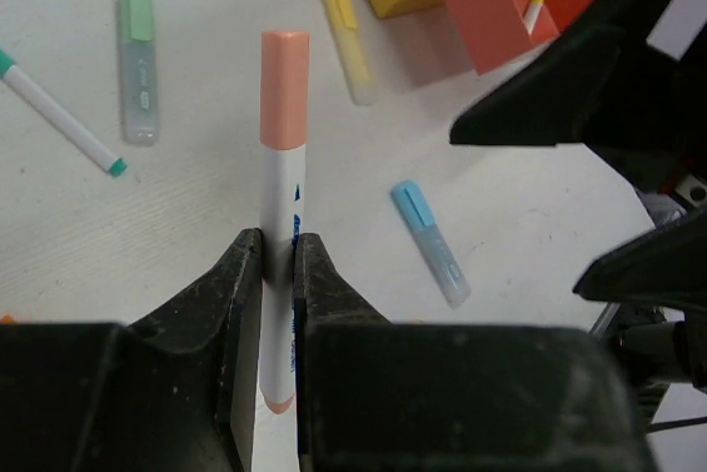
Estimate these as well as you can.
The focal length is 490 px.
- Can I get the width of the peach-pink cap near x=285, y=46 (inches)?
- about 0.5 in
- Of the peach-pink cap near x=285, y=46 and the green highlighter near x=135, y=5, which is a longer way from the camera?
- the green highlighter
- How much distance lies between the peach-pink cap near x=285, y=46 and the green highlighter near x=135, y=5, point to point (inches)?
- about 11.0 in
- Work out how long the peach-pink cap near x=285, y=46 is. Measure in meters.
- about 0.030 m
